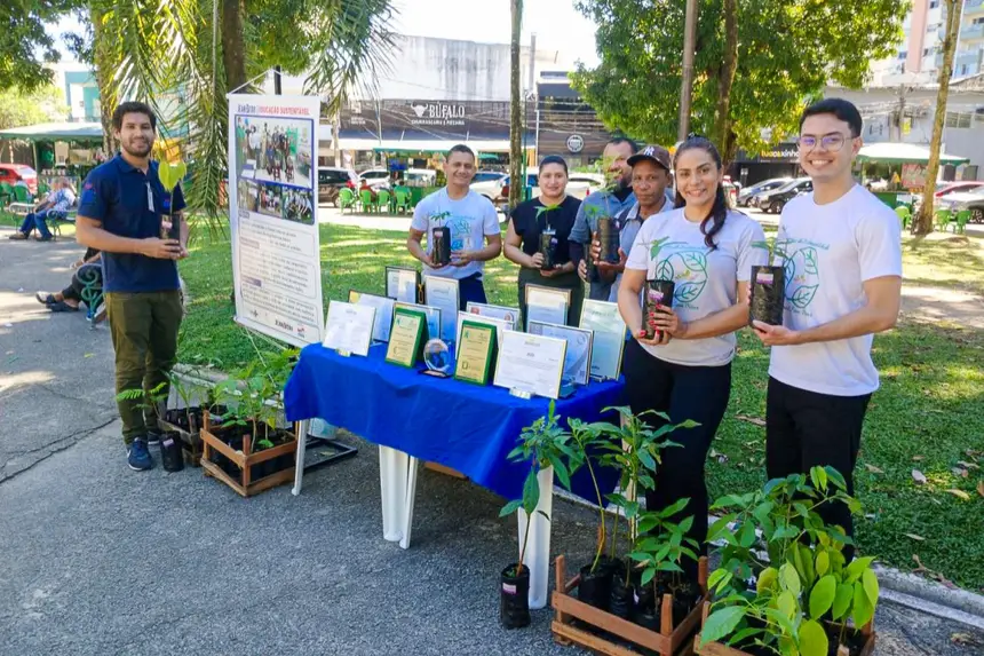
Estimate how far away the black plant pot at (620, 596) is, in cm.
267.2
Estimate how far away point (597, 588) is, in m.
2.76
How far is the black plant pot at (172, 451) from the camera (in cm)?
438.3
